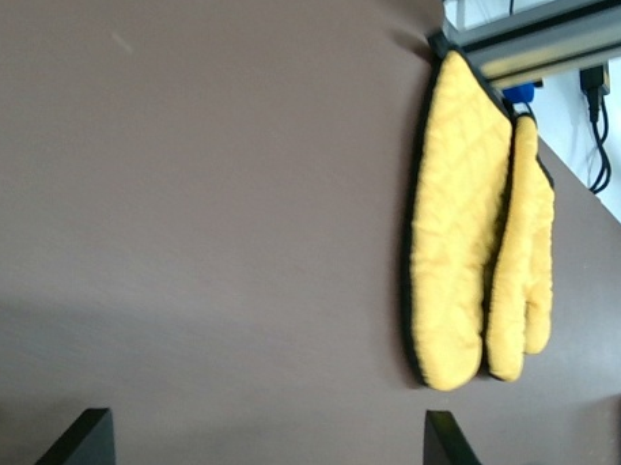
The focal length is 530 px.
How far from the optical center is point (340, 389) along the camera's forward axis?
0.912ft

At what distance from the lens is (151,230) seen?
199 mm

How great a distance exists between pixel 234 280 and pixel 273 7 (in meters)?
0.139

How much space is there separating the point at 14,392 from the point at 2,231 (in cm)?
4.9

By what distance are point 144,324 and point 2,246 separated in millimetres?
57

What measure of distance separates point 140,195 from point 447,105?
236 millimetres

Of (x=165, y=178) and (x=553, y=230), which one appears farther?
(x=553, y=230)

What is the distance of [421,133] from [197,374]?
0.238m

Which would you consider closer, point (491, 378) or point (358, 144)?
point (358, 144)

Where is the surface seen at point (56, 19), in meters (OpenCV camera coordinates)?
(-0.087, -0.073, 0.178)

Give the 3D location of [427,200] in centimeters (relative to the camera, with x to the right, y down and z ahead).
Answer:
(7.4, -2.0, 33.8)

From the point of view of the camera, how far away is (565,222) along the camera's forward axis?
25.25 inches

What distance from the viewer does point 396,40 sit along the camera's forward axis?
0.352 m

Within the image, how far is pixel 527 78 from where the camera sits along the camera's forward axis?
0.395m

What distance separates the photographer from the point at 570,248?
64.2cm

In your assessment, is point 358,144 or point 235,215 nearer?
point 235,215

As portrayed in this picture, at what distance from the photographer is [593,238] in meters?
0.738

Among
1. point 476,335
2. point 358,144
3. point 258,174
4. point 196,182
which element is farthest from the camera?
point 476,335

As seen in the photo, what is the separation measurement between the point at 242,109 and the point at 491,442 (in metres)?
0.335

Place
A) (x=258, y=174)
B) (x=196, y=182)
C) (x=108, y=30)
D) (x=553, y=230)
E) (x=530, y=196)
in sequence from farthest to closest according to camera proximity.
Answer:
1. (x=553, y=230)
2. (x=530, y=196)
3. (x=258, y=174)
4. (x=196, y=182)
5. (x=108, y=30)

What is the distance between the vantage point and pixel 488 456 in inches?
16.18

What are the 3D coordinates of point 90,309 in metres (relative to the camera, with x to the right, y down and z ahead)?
(-0.075, 0.026, 0.178)

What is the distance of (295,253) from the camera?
0.260 m
